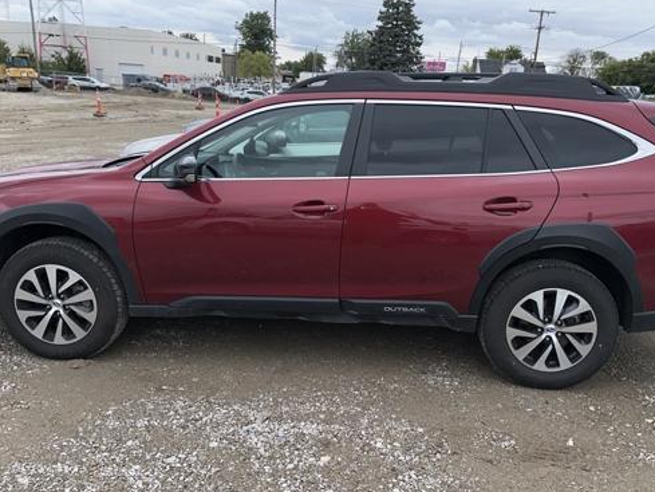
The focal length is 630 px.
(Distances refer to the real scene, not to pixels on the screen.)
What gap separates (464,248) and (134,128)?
20644 millimetres

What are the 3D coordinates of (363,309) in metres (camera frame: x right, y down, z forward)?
(0.21, 0.37, 3.70)

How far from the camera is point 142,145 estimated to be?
826 cm

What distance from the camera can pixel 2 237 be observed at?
385 cm

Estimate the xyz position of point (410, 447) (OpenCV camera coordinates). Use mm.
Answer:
(415, 1003, 3113)

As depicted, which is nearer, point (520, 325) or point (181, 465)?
point (181, 465)

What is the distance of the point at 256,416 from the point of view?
3.37 m

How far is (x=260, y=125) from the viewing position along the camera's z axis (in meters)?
3.89

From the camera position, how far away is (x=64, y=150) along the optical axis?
593 inches

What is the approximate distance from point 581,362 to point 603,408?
27cm

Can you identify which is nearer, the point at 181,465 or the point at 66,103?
the point at 181,465

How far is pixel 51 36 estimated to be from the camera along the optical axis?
3148 inches

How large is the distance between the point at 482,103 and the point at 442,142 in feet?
1.08

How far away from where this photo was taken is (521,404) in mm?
3539

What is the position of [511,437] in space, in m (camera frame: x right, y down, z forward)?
(0.95, 0.99, 3.21)

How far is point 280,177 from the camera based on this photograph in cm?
367

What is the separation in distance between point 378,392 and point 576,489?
121 cm

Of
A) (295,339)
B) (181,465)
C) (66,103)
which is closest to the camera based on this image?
(181,465)

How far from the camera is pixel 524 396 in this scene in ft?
11.9

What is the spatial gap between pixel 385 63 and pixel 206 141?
5941 centimetres

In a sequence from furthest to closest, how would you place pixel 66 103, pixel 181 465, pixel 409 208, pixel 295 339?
pixel 66 103 → pixel 295 339 → pixel 409 208 → pixel 181 465

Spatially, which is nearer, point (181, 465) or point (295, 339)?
point (181, 465)

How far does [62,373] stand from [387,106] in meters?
2.53
